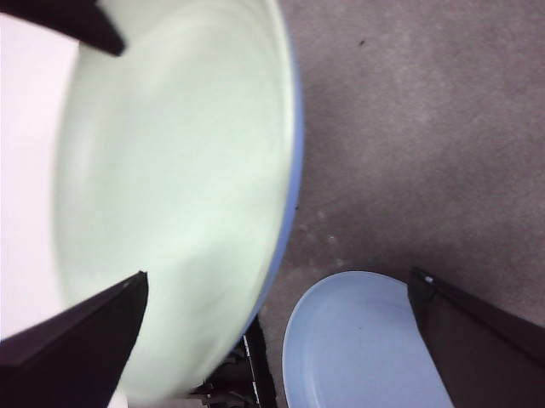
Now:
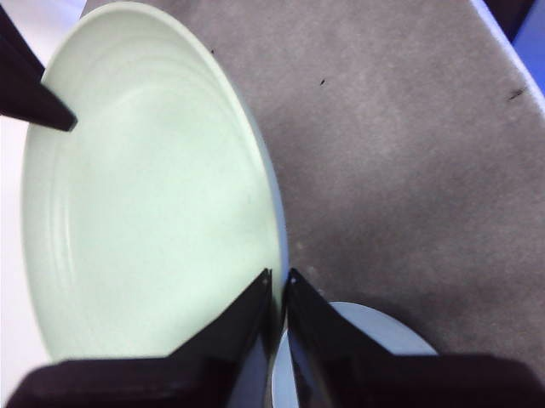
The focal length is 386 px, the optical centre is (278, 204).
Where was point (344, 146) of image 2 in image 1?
[379, 112]
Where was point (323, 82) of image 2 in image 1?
[362, 42]
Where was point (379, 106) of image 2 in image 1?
[421, 70]
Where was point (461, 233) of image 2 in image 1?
[499, 207]
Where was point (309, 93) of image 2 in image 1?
[346, 55]
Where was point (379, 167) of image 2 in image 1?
[415, 135]
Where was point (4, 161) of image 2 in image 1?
[24, 113]
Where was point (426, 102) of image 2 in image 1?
[474, 67]
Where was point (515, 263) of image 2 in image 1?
out of view
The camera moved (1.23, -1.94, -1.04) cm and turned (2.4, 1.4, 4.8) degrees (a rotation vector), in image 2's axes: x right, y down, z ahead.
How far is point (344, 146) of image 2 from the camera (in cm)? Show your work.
In image 1: (379, 112)
Lens distortion: small
With the camera's turn undone = (379, 112) rotated by (-2.4, -1.4, -4.8) degrees = (361, 122)
Shift in y = 122 − 146 = -24 px
Pixels from centre = 122 − 204 = -82 px
Depth = (focal length × move down − pixels from centre × move ahead) ÷ shift = (386 × (-1.94) − (-82) × (-1.04)) ÷ (-24) = (-748.84 − 85.28) ÷ (-24) = -834.12 ÷ (-24) = 34.8 cm
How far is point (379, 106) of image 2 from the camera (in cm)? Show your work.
In image 1: (421, 70)
Lens distortion: small
With the camera's turn undone = (421, 70) rotated by (-2.4, -1.4, -4.8) degrees = (398, 78)
Shift in y = 78 − 106 = -28 px
Pixels from centre = 78 − 204 = -126 px
Depth = (focal length × move down − pixels from centre × move ahead) ÷ shift = (386 × (-1.94) − (-126) × (-1.04)) ÷ (-28) = (-748.84 − 131.04) ÷ (-28) = -879.88 ÷ (-28) = 31.4 cm
